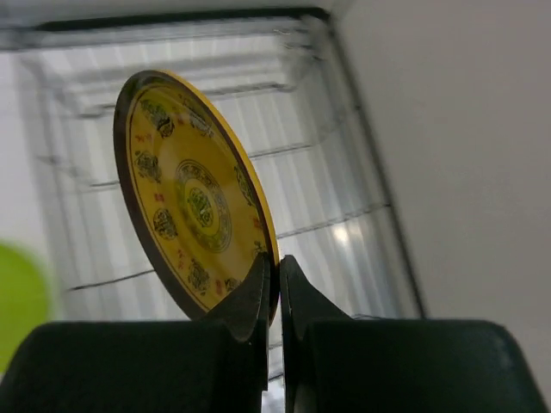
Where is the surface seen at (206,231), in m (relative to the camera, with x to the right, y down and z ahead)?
(-0.044, 0.012, 0.197)

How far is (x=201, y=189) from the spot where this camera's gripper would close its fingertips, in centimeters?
6.5

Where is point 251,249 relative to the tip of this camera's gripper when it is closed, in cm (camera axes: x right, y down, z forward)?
(-1.2, -0.2, 2.3)

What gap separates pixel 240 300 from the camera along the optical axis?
91mm

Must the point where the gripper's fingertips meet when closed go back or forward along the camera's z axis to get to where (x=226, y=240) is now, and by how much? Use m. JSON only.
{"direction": "forward", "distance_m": 0.038}

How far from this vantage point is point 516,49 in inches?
11.03

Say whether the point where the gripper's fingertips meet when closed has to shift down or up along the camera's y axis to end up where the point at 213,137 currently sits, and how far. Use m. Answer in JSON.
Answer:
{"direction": "up", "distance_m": 0.057}

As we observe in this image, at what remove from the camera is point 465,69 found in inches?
12.90

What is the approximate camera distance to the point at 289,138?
495mm

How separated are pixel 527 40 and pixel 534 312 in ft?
0.800

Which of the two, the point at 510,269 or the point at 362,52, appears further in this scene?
the point at 362,52

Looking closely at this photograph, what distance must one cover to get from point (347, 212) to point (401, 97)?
0.173m

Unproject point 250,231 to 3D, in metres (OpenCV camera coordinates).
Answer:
(-0.015, 0.011, 0.169)

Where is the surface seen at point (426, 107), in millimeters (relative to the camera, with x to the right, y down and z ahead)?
(165, -118, 383)

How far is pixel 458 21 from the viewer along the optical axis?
0.323 meters

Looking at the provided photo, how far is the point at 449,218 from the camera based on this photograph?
0.387m

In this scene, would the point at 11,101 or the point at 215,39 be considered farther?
the point at 215,39

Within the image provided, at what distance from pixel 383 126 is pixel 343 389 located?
0.464m

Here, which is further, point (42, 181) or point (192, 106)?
point (42, 181)

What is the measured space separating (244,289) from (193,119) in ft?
0.328

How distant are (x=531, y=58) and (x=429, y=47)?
0.370 ft

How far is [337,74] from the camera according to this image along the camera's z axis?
1.580ft

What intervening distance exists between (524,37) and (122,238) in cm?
45.7

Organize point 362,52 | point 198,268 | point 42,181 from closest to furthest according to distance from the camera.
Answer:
point 198,268, point 42,181, point 362,52

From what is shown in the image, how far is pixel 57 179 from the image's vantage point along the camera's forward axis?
0.411 meters

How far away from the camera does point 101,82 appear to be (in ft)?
1.445

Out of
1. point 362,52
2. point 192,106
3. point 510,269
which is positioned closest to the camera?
point 192,106
